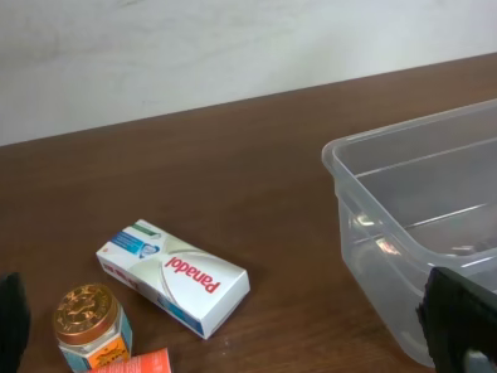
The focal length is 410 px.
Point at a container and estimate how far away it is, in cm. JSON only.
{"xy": [92, 324], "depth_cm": 24.0}
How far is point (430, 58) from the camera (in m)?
0.642
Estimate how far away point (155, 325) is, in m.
0.297
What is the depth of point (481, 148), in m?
0.330
